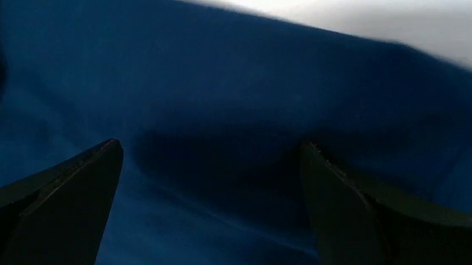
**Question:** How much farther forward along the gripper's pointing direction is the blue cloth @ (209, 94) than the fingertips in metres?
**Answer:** ~0.016 m

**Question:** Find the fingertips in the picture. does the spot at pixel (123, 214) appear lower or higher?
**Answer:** lower

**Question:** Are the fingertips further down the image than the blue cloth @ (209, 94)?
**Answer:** yes

